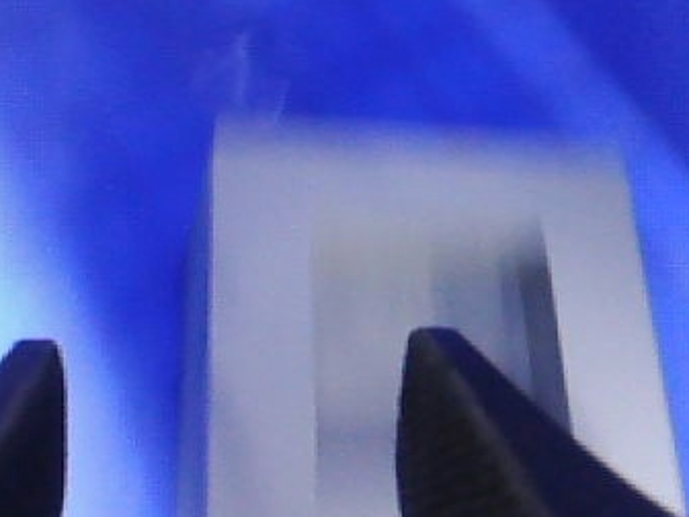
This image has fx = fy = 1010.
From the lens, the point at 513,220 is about 22.7 centimetres away.
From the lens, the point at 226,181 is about 21.5 centimetres away.
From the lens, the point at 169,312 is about 28.4 centimetres away.
